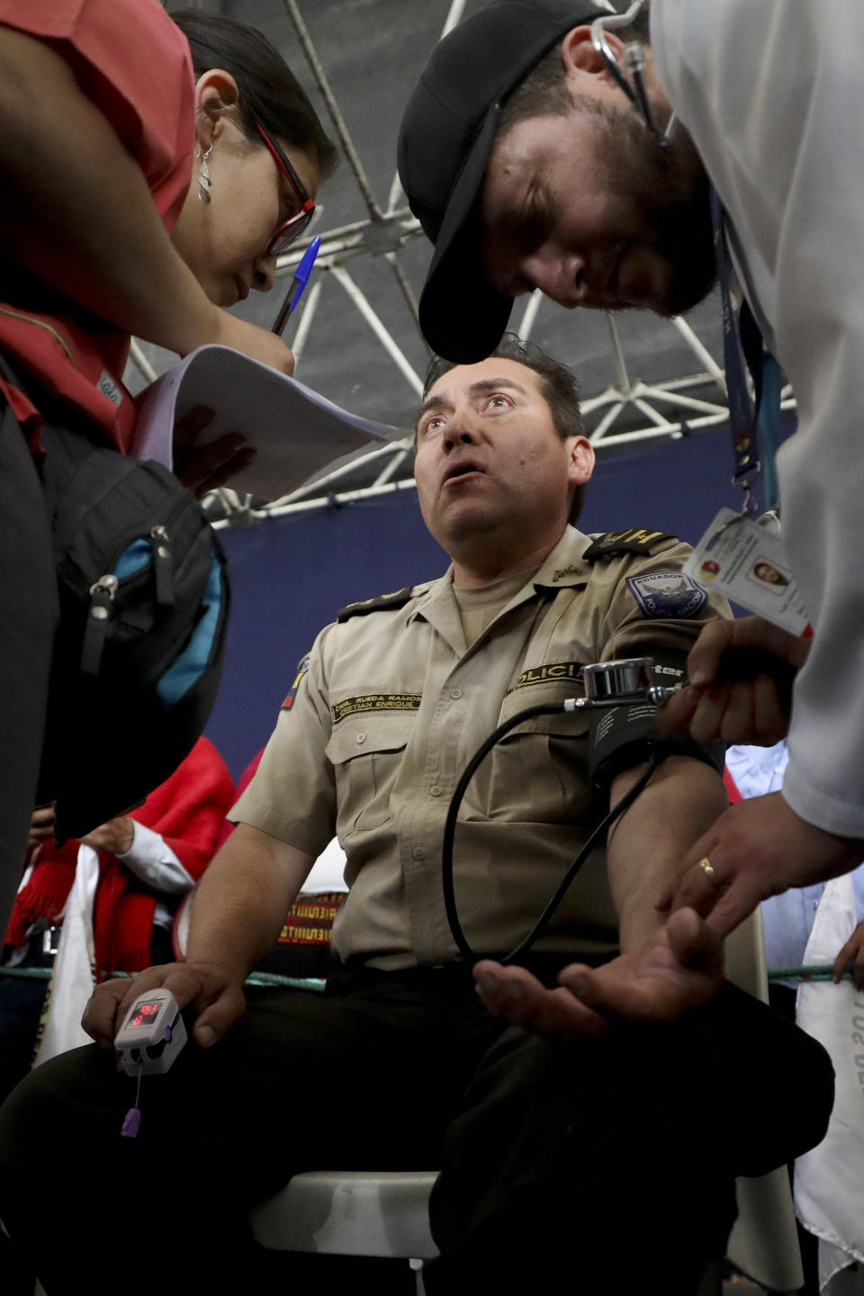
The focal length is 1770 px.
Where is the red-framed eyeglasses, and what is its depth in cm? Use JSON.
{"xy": [300, 193], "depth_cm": 137.8}
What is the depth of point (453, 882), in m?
1.529
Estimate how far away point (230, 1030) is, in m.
1.499
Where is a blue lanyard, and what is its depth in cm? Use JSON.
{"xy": [763, 373], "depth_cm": 125.5}
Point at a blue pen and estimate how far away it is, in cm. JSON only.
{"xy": [297, 284], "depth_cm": 148.5}
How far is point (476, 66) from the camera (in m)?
1.382
